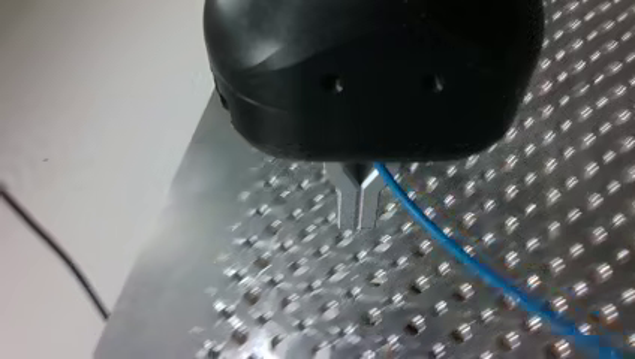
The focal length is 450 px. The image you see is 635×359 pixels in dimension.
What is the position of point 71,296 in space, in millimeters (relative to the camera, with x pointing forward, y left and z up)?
(254, 139, -60)

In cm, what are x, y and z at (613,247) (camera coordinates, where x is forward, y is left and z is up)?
(21.7, -13.9, -2.8)

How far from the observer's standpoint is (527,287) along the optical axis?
213 mm

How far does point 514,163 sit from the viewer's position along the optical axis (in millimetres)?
250

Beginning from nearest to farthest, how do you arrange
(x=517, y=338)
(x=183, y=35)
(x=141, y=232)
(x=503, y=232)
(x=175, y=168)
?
(x=517, y=338) → (x=503, y=232) → (x=141, y=232) → (x=175, y=168) → (x=183, y=35)

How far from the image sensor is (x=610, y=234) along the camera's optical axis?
221mm

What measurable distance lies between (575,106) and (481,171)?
7.2 cm

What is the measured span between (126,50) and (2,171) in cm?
13.0

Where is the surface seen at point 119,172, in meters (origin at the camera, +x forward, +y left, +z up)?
(0.298, 0.132, 0.011)

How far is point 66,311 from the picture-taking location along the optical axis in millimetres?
249

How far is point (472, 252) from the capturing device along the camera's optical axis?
0.23m

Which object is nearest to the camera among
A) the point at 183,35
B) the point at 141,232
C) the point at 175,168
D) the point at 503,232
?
the point at 503,232

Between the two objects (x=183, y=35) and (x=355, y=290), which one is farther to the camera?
(x=183, y=35)

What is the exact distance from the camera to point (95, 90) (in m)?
0.35

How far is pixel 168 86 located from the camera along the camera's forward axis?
1.103ft

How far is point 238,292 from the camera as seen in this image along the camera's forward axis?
0.763ft

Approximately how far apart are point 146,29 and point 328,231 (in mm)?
255

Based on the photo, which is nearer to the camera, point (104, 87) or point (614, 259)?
point (614, 259)

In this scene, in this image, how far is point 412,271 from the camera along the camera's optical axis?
22.4 centimetres

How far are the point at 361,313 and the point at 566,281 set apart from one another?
0.10m

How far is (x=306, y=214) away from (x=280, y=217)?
0.01 meters

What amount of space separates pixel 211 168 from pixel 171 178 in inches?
1.13

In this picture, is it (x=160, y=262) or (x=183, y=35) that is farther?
(x=183, y=35)
